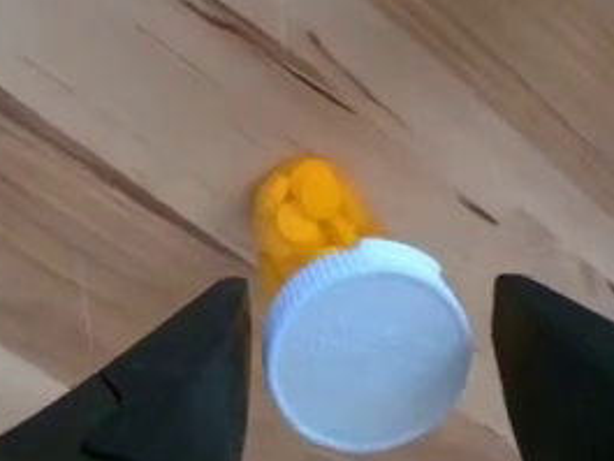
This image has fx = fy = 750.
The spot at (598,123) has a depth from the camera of 156 mm.
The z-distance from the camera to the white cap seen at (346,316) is 91 mm.
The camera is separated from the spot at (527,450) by 96 mm.
